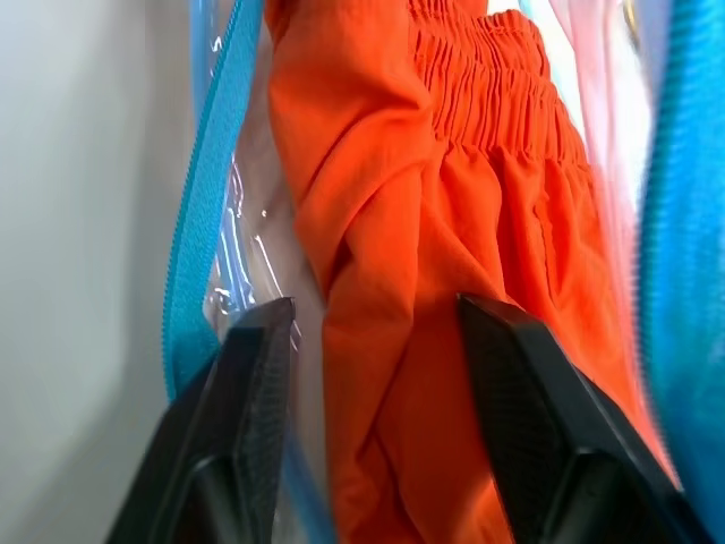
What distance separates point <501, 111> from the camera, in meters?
Its depth is about 0.133 m.

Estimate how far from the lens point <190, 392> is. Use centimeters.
Roughly 6.6 cm.

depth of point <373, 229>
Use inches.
Close to 3.7 in.

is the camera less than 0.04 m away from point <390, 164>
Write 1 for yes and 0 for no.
0

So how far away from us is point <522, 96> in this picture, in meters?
It's 0.137 m away.

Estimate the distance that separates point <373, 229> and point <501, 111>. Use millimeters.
About 68 mm apart.

